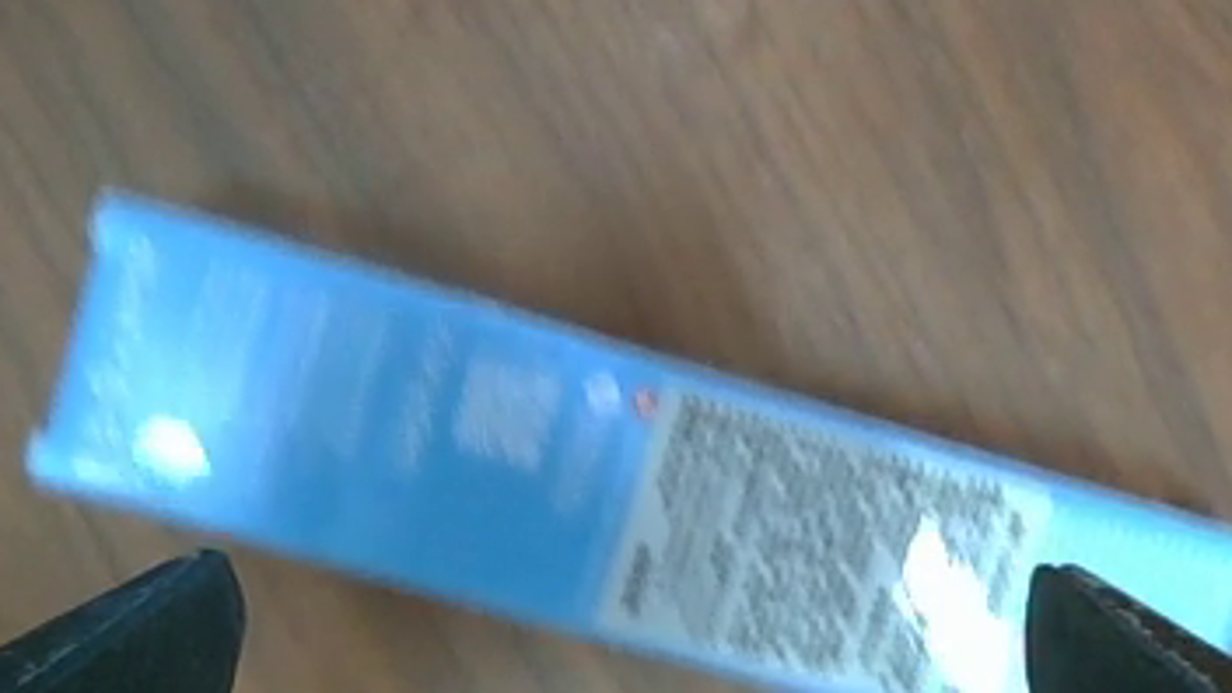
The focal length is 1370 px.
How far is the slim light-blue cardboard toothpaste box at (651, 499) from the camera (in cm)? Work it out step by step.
Actual size ≈ 3.7 cm
Edge pixels: (610, 641), (690, 365)
Size in the image = √((690 − 610)² + (641 − 365)²) = 287 px
Distance = focal length × actual size ÷ size in the image = 1370 × 3.7 ÷ 287 = 17.7 cm
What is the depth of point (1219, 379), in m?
0.22
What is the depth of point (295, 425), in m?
0.17
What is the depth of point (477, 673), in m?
0.21
